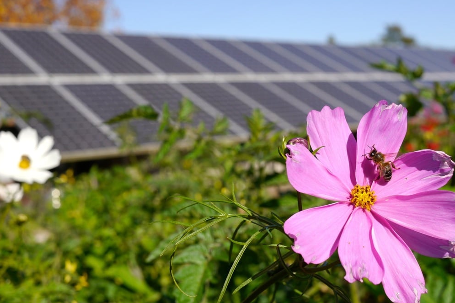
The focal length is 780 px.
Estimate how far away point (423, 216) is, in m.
0.275
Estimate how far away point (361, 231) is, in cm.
26.9
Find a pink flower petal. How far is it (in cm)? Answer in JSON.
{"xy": [430, 214], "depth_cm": 27.4}
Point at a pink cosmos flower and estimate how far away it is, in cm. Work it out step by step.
Position in the image: (375, 200)
Edges: (308, 114), (426, 290)
Size in pixels = √((426 - 308)² + (290 - 114)²) = 212 px
Physical size ≈ 7.4 cm
Distance = focal length · physical size / size in pixels = 780 · 7.4 / 212 = 27.2 cm
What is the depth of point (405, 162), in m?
0.286
